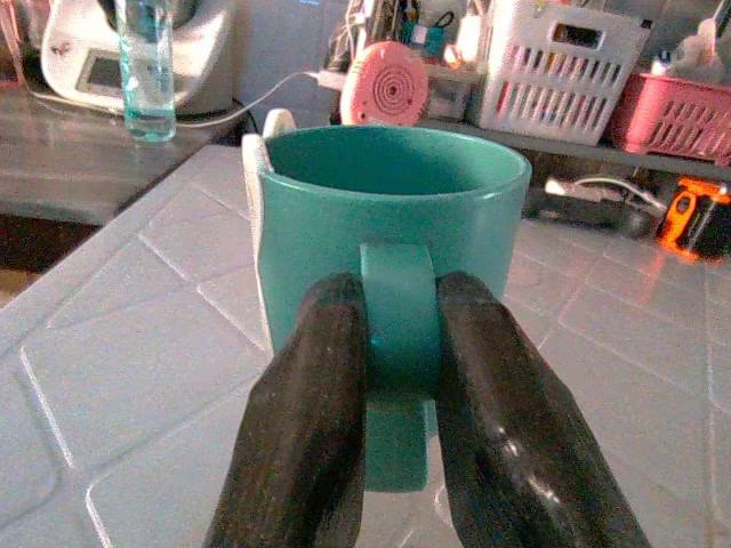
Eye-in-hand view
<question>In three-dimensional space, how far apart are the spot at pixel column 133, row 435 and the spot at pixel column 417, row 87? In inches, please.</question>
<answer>Estimated: 24.5 inches.</answer>
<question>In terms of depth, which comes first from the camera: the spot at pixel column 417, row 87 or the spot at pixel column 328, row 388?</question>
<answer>It's the spot at pixel column 328, row 388.</answer>
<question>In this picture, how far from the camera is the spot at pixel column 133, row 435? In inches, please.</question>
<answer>8.3 inches.</answer>
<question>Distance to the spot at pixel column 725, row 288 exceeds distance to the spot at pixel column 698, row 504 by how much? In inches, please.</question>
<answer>Around 11.3 inches deeper.</answer>
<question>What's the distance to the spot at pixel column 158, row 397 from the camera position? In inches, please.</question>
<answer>Roughly 9.2 inches from the viewpoint.</answer>
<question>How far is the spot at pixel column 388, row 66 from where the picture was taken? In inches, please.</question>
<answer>Looks like 26.0 inches.</answer>
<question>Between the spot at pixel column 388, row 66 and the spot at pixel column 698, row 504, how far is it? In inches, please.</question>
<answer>23.9 inches or so.</answer>
